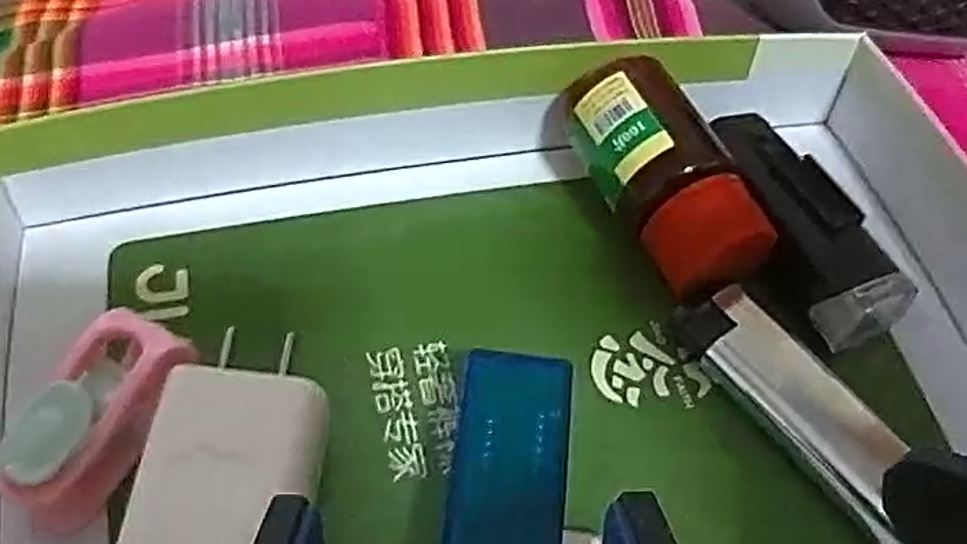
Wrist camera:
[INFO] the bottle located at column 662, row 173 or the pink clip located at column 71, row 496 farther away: bottle
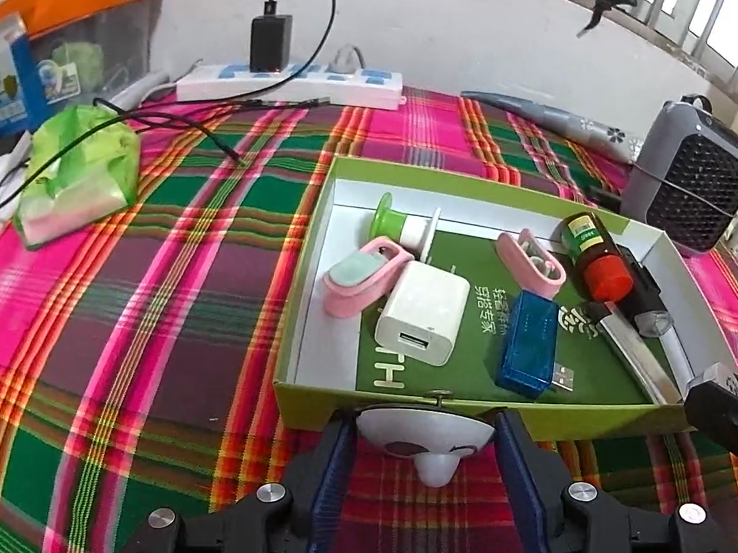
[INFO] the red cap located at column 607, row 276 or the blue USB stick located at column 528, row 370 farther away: red cap
